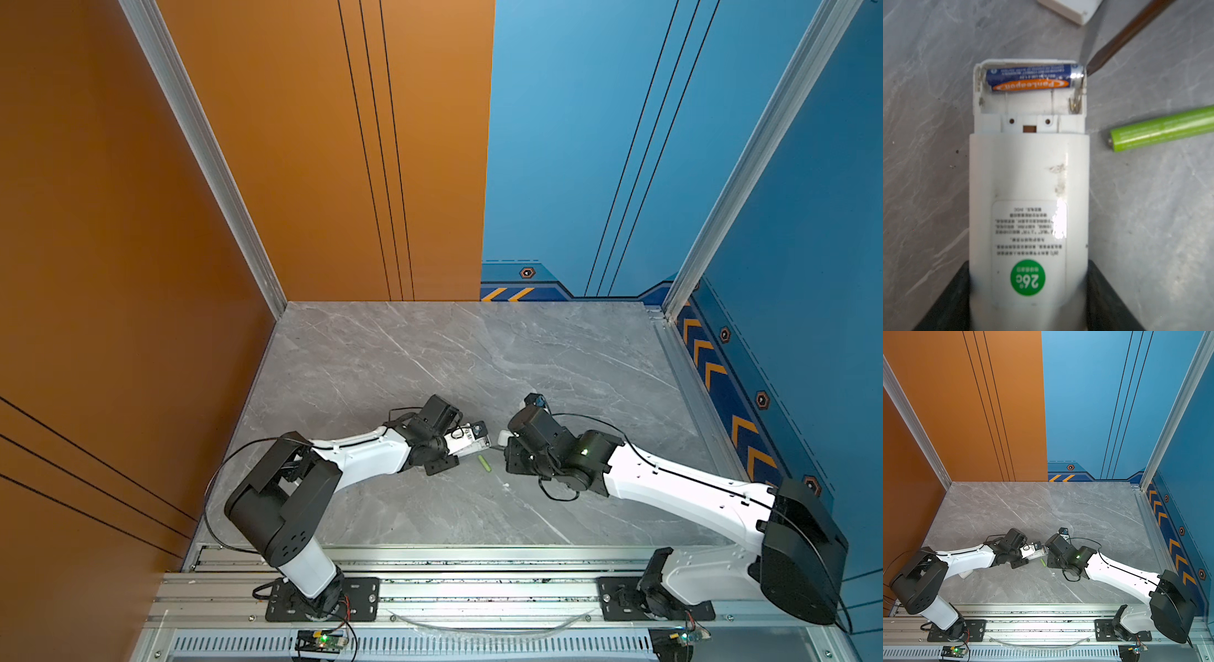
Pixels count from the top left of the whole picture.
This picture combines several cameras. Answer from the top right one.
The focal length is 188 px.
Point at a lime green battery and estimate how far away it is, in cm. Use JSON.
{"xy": [1170, 126], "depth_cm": 7.8}
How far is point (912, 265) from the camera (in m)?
0.133
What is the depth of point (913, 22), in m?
0.127
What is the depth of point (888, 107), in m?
0.136
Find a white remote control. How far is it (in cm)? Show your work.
Position in the image: (1028, 189)
Edges: (969, 196), (1088, 197)
Span in pixels = √((1088 - 969)² + (197 - 196)²) = 119 px
True span ≈ 5.2 cm
Depth = focal length · true span / span in pixels = 188 · 5.2 / 119 = 8.2 cm
